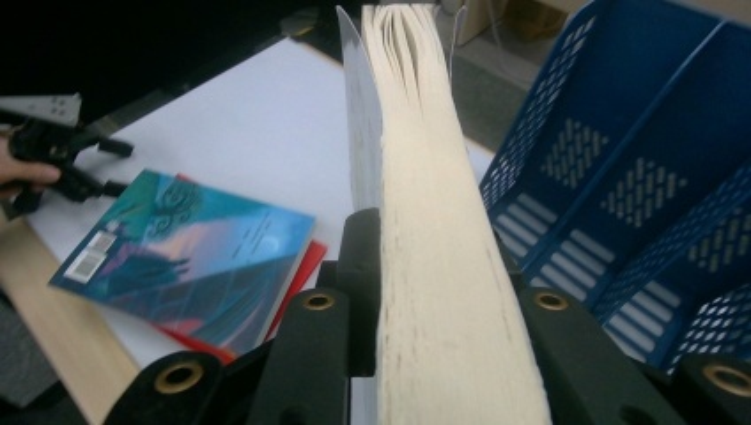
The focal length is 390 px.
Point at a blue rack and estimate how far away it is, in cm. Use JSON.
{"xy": [617, 183], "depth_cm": 42.6}
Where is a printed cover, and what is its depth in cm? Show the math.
Location: (186, 257)
Edge pixels: (158, 325), (206, 186)
Span in pixels = √((206 − 158)² + (325 − 186)²) = 147 px
Real span ≈ 17.0 cm
Distance = focal length × real span ÷ span in pixels = 390 × 17.0 ÷ 147 = 45.1 cm
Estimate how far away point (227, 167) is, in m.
0.553
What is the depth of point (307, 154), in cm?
56.9
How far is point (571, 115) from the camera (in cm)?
41.6
